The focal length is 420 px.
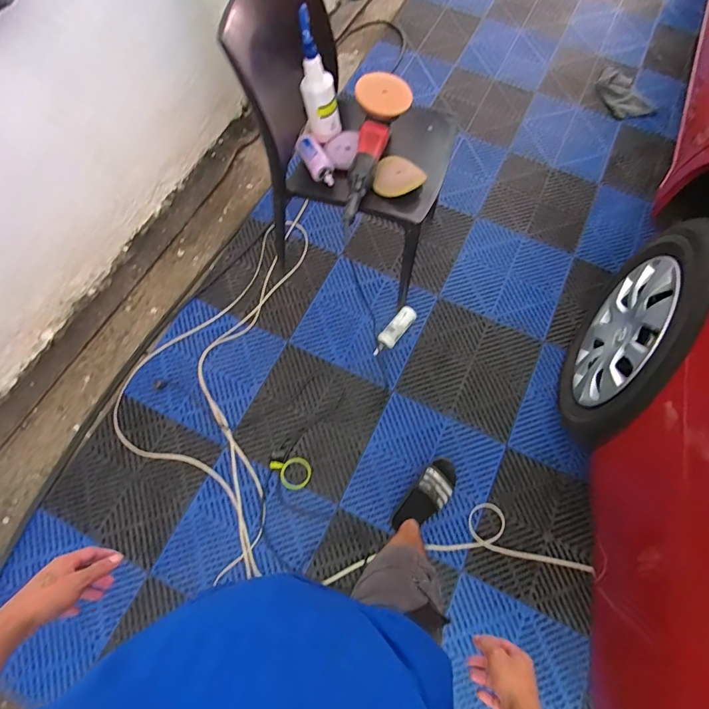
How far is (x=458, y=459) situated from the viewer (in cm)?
131.6

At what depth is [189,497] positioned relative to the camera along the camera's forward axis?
4.157ft

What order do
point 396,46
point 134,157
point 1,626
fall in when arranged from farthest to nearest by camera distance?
point 396,46 → point 134,157 → point 1,626

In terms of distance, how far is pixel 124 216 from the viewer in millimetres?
1552

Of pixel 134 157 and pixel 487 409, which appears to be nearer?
pixel 487 409

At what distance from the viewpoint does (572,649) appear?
111.4 cm

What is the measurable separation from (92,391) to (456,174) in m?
1.57

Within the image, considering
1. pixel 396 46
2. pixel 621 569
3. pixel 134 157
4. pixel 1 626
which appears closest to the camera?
pixel 1 626

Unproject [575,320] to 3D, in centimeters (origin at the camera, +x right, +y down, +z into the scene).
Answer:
(76.5, -11.6, 146.2)

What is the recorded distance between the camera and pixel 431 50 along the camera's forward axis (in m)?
2.02

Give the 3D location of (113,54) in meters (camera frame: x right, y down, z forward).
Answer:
(-0.755, -0.939, 1.325)

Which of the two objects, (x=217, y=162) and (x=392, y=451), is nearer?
(x=392, y=451)

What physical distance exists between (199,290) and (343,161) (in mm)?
710

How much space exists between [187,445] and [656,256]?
1447 millimetres

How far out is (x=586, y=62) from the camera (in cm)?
197.8

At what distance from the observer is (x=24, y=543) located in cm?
121.4

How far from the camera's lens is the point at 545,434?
1330 millimetres

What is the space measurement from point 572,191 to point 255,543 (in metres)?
1.74

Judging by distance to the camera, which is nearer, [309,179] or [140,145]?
[309,179]

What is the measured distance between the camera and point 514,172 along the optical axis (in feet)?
5.65

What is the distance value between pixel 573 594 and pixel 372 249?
4.137ft

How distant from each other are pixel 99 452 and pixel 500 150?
187.6 cm

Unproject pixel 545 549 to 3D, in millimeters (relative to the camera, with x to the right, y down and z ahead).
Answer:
(547, 561, 1214)
